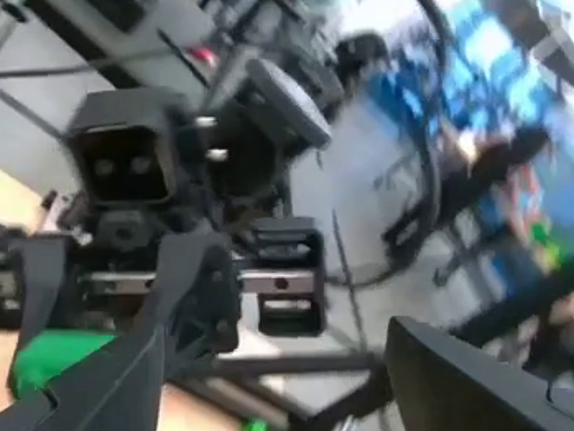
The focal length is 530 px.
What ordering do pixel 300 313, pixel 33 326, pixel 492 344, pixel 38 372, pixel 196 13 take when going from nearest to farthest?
pixel 38 372 → pixel 33 326 → pixel 300 313 → pixel 492 344 → pixel 196 13

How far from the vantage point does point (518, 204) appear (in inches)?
170.97

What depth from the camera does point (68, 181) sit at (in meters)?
2.134

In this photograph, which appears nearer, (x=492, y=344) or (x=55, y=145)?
(x=492, y=344)

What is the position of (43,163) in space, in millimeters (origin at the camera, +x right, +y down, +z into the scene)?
(-996, -214, 2088)

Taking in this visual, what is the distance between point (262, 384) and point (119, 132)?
590mm

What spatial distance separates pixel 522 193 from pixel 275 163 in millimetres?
4438

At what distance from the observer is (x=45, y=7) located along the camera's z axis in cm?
78.4

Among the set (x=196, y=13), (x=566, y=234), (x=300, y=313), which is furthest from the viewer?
(x=566, y=234)

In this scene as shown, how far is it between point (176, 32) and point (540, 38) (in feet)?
13.699

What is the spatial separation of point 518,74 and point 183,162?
4.794 metres

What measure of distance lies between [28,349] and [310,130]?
18.5 cm

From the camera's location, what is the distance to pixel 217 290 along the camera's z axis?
9.00 inches

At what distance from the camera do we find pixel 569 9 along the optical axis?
432.8 cm

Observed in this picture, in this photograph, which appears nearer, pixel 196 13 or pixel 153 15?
pixel 153 15

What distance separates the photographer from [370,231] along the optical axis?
14.229 ft

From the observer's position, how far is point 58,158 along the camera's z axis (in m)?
2.171

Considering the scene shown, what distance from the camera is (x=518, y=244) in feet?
14.222

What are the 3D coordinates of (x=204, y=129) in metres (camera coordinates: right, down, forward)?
(-0.047, -0.049, 0.302)

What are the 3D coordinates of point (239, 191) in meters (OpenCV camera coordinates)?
(-0.028, -0.013, 0.306)

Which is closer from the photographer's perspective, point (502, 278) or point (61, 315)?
point (61, 315)

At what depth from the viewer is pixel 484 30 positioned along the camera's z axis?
462.4 centimetres

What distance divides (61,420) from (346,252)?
3.675 meters
